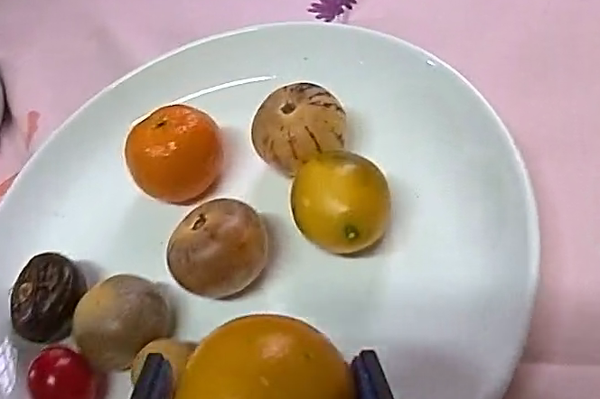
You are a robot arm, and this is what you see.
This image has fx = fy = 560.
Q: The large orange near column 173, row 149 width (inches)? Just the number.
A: 1.8
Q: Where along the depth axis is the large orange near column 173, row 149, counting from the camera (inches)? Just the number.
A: 9.6
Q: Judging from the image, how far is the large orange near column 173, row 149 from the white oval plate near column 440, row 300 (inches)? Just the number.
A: 5.2
